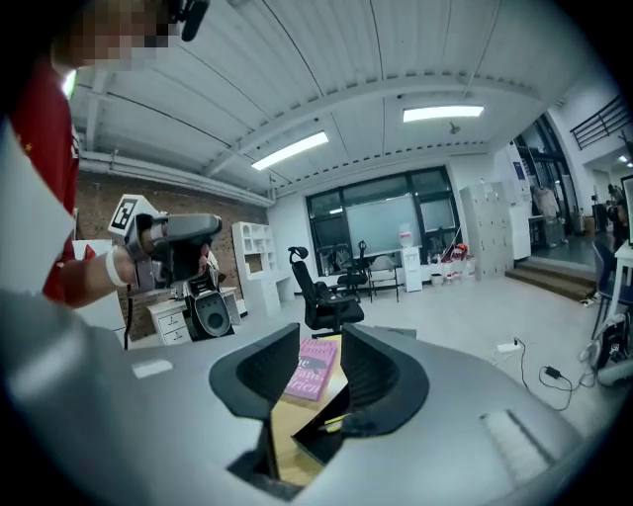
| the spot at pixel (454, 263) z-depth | 2.25 meters |
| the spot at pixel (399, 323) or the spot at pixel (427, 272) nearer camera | the spot at pixel (399, 323) |
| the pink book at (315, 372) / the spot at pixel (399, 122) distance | 2.98 meters |
